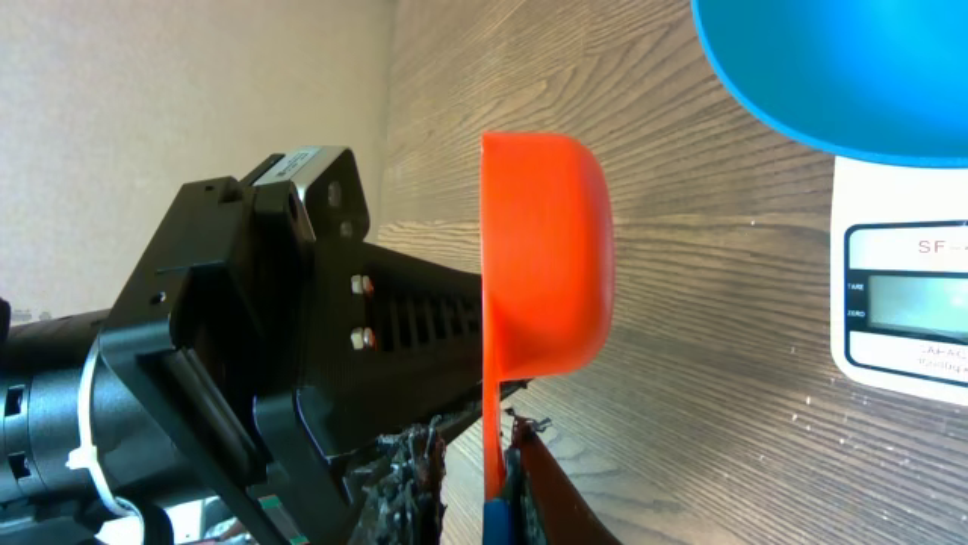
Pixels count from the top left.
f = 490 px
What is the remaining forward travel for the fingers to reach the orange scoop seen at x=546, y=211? 1.6 cm
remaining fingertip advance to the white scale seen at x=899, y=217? 9.7 cm
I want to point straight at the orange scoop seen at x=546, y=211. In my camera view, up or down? Up
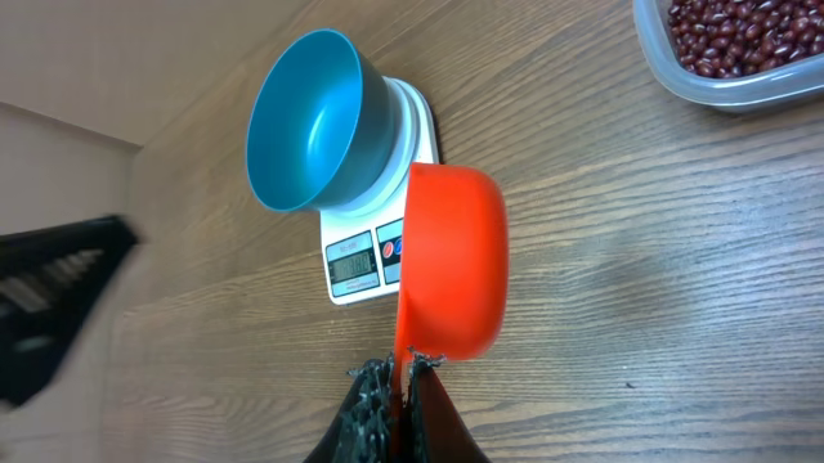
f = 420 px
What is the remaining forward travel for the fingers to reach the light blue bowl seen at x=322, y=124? 37.7 cm
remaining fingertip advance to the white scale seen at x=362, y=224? 30.3 cm
